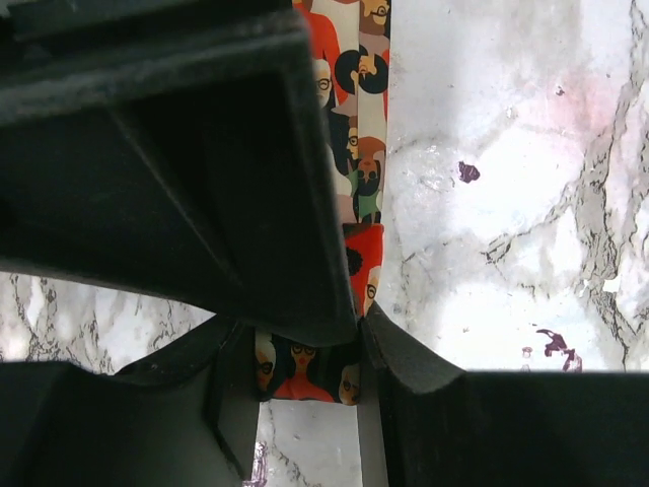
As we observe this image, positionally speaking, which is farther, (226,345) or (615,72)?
(615,72)

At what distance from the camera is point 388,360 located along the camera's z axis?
0.079 meters

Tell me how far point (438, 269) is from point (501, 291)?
0.091 ft

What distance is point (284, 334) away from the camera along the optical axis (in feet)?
0.327

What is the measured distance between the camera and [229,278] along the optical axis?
7.9 cm

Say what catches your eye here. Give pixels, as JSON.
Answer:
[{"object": "tie", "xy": [350, 153]}]

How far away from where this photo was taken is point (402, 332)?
9.6 centimetres

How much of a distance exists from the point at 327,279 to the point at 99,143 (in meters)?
0.047

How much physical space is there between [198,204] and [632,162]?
0.177 m

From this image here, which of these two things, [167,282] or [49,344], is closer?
[167,282]

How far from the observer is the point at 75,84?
44 millimetres

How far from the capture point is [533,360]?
0.528 ft

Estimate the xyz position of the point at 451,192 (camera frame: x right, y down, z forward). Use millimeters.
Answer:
(49, -22, 157)

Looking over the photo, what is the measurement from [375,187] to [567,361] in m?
0.112

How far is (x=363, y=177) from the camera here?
0.413 feet

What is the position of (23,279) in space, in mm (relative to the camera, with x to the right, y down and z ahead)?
(-114, 12, 148)

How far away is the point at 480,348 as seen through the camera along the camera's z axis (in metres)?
0.159
